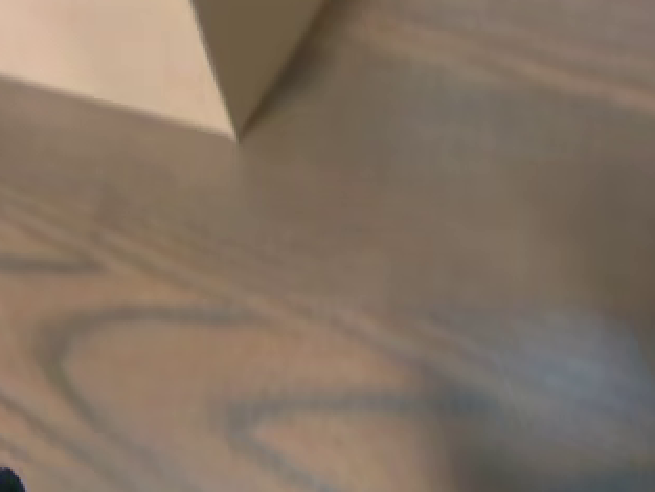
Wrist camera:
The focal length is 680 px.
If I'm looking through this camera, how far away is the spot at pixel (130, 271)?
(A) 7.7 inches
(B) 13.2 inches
B

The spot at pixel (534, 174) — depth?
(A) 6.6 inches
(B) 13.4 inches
B

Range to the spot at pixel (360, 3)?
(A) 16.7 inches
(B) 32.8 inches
A

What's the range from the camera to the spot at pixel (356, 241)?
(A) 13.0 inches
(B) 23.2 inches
A

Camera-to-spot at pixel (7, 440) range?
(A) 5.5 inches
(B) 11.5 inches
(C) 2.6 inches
B

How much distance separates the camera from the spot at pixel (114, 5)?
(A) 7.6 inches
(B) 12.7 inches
B

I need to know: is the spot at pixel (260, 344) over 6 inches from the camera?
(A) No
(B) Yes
B

